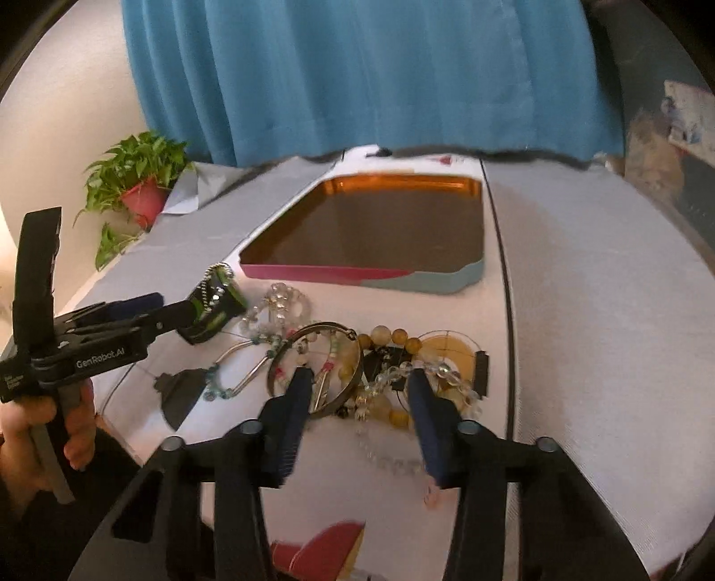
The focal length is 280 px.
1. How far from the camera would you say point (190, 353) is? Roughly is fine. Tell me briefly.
The range from the camera to point (190, 353) is 20cm.
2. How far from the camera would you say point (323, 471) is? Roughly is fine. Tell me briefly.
The range from the camera to point (323, 471) is 12cm.
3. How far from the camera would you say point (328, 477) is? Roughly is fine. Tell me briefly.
The range from the camera to point (328, 477) is 12cm.
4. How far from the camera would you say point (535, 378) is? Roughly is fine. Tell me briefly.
The range from the camera to point (535, 378) is 13cm.
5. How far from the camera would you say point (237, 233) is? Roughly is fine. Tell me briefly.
The range from the camera to point (237, 233) is 39cm.
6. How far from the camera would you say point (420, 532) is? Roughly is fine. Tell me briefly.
The range from the camera to point (420, 532) is 9cm.
